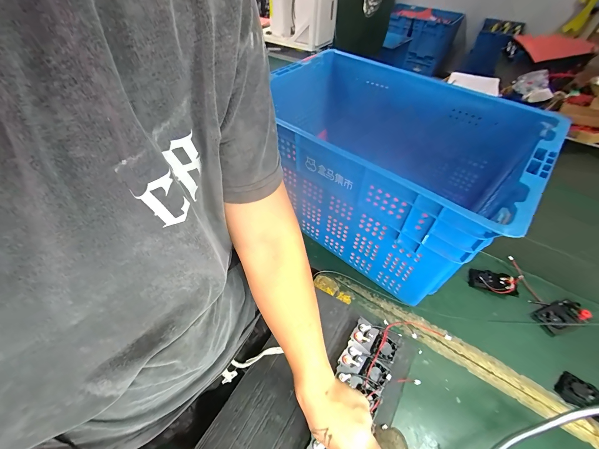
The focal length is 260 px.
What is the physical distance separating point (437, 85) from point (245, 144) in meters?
0.606

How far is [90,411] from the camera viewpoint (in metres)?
0.252

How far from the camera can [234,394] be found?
471 mm

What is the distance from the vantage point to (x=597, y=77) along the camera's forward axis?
101.3 centimetres

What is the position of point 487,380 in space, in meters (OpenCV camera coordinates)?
(0.354, 0.295, 0.492)

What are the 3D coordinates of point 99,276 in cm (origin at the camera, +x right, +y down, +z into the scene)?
(-16.7, 4.3, 21.7)

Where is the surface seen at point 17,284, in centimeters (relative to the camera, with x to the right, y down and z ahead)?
(-18.7, 4.0, 17.3)

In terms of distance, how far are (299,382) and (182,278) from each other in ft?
0.692

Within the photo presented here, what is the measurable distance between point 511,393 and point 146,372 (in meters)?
0.608

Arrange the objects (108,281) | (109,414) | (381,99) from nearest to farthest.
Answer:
(108,281), (109,414), (381,99)

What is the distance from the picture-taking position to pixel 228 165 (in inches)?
9.58

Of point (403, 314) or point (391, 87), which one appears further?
point (391, 87)

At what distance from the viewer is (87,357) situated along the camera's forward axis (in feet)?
0.800

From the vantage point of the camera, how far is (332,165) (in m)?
0.476

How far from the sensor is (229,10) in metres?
0.173

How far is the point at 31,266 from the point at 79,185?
69 mm

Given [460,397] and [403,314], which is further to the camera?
[403,314]

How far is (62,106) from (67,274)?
0.122m

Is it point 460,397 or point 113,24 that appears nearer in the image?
point 113,24

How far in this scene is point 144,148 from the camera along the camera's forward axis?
0.550ft

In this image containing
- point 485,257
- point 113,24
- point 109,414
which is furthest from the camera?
point 485,257

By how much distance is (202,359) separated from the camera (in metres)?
0.314

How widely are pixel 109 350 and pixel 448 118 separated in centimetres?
76.8
